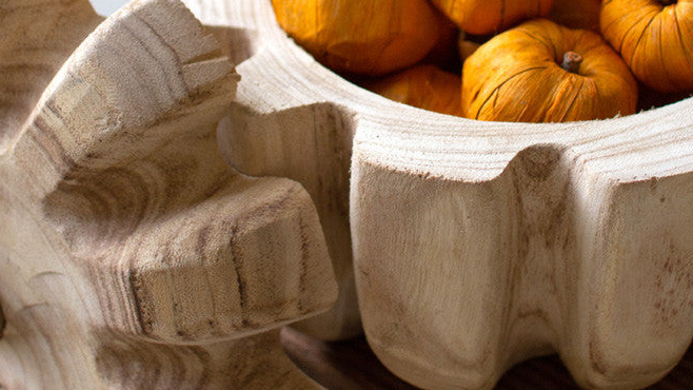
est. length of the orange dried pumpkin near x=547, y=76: 5.2 centimeters
